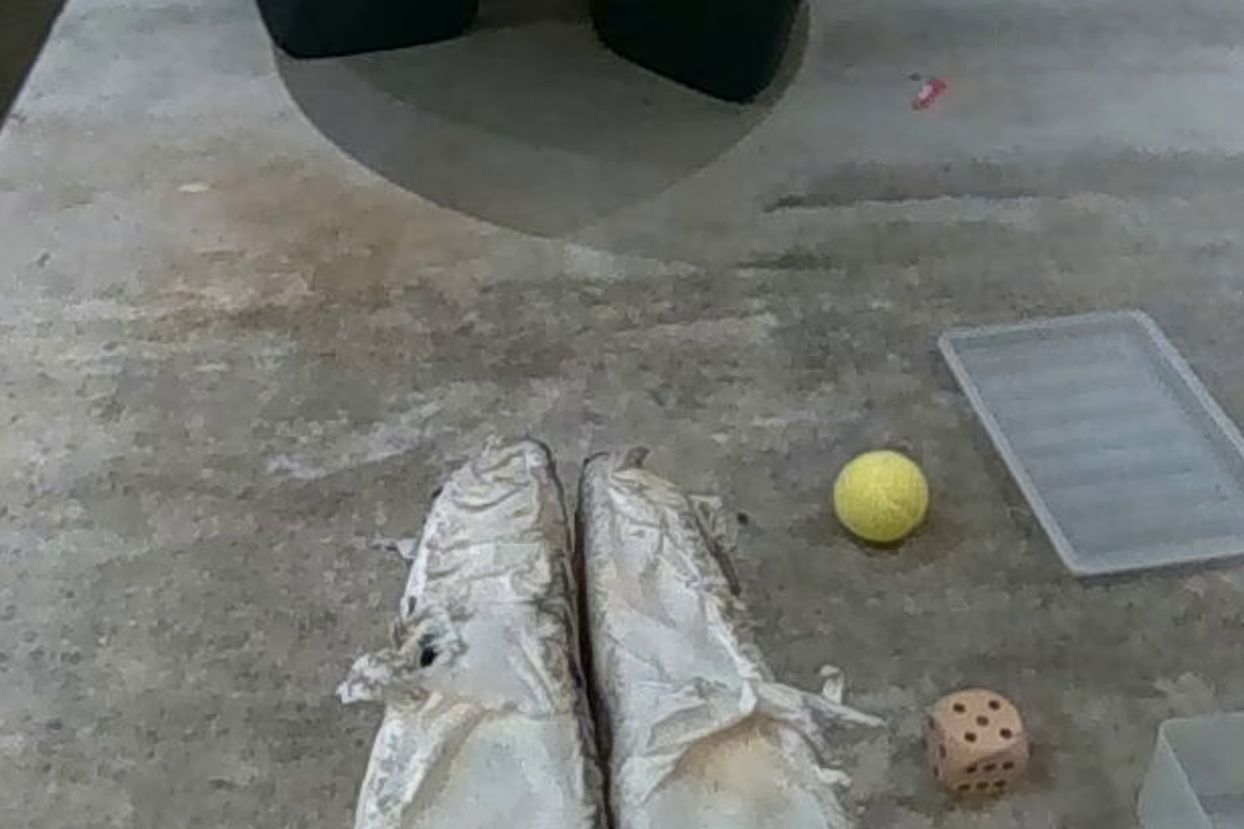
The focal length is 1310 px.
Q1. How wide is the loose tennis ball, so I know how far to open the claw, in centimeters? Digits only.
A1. 6.9

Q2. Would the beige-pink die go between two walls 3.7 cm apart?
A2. No.

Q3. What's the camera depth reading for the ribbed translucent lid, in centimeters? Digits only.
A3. 101.8

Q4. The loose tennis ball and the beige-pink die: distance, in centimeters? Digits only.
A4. 20.9

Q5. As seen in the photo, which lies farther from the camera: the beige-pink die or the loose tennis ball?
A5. loose tennis ball

